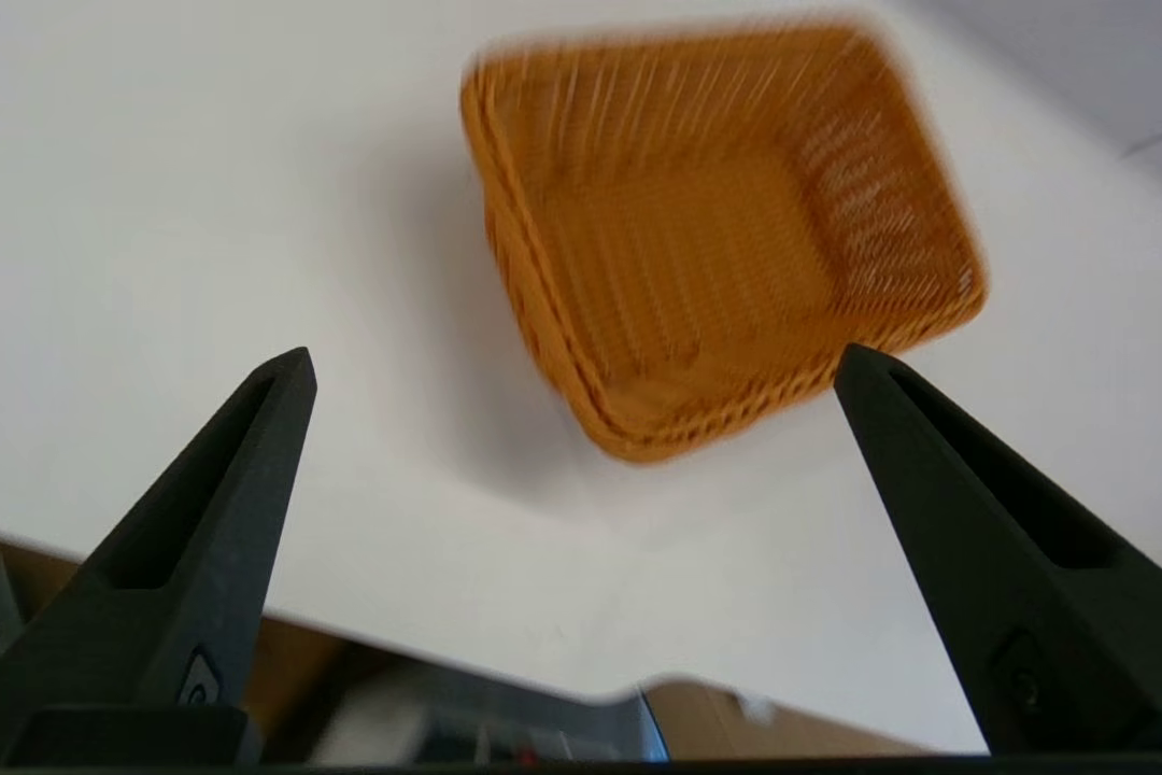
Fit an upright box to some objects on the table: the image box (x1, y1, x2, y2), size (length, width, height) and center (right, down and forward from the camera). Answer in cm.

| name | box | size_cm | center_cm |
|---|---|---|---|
| brown wicker basket | [462, 26, 987, 462] | [27.0, 18.2, 8.1] | [7.2, -8.0, 37.7] |

